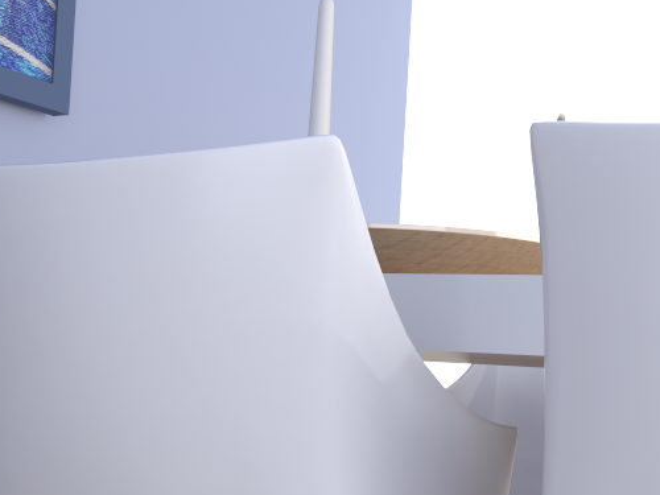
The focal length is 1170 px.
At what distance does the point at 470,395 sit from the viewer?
7.15 ft

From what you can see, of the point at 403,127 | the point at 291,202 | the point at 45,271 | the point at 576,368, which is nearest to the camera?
the point at 576,368

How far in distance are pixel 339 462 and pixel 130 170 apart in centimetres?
26

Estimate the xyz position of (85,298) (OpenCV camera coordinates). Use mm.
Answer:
(-180, 38, 852)

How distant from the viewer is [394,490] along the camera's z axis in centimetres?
87

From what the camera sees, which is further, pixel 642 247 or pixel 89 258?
pixel 89 258

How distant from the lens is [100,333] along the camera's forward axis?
850 mm

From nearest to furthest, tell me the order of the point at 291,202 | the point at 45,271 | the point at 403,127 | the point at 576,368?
the point at 576,368 < the point at 291,202 < the point at 45,271 < the point at 403,127

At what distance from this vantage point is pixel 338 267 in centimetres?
82

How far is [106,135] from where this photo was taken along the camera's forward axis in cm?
302

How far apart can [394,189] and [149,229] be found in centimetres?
365

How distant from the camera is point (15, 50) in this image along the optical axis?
2.65 m

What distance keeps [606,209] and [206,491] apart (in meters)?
0.35

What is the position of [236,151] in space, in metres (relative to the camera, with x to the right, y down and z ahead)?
(-0.06, -0.07, 0.82)

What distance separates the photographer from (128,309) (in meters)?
0.84

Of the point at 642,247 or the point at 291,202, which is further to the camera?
the point at 291,202

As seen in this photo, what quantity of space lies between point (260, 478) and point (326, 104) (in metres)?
0.53

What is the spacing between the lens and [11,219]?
34.8 inches

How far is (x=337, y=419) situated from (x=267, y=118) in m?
2.92

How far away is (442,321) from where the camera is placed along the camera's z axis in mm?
1018

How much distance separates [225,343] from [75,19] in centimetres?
227

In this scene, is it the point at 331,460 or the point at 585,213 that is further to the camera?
the point at 331,460

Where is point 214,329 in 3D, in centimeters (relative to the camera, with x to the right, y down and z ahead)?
(-8, 6, 83)
